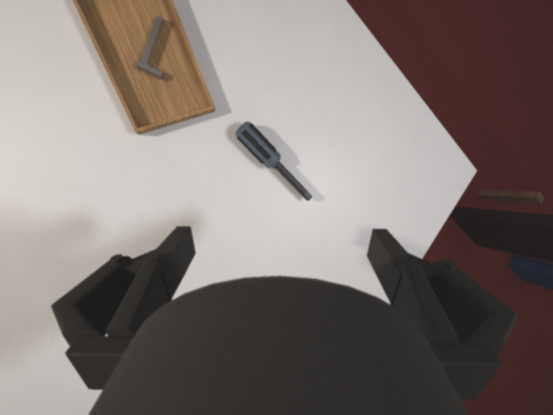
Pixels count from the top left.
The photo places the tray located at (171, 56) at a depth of 218mm.
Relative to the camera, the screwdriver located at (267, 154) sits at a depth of 235mm.
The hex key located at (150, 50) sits 206mm from the camera.
